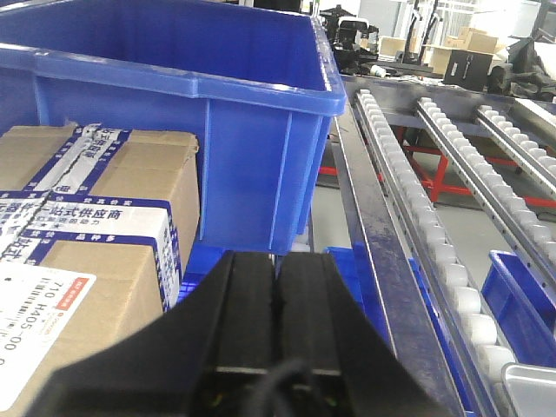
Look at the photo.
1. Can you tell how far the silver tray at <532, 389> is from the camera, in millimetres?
approx. 342mm
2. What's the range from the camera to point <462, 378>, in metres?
approx. 0.389m
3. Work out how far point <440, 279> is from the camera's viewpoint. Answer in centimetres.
approx. 46.7cm
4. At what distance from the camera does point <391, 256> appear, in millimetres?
approx. 421mm
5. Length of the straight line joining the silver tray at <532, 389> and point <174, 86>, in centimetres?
approx. 36.8cm
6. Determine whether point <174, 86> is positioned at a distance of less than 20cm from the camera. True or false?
false
